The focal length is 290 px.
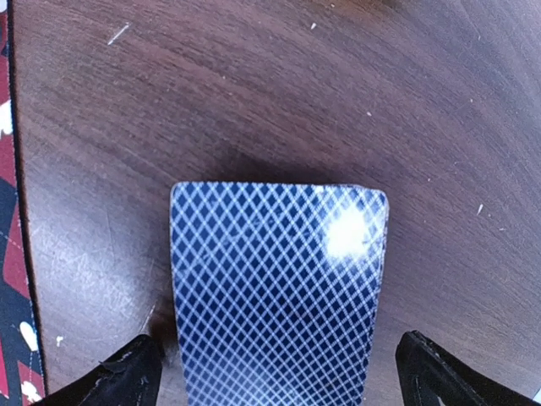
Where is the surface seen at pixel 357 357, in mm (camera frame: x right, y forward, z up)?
(25, 76, -48)

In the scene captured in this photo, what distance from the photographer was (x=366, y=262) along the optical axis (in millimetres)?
74

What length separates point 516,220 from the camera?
11.6 cm

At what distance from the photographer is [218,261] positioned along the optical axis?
7.0cm

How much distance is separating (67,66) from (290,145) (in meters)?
0.088

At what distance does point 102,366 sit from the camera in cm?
6.1

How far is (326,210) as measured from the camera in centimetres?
7.3

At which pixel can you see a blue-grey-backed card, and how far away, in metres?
(279, 297), 0.072 metres

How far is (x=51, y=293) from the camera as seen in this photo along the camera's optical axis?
86 millimetres

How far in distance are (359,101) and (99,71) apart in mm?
93

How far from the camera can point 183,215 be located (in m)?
0.069

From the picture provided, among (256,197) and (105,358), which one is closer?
(256,197)

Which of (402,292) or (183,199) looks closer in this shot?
(183,199)

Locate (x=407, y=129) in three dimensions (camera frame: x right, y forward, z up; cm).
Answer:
(5.1, 10.0, 2.7)

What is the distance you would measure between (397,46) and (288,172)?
68 millimetres

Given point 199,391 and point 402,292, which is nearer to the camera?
point 199,391

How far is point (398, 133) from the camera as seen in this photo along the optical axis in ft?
0.325

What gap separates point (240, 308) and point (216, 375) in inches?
0.94
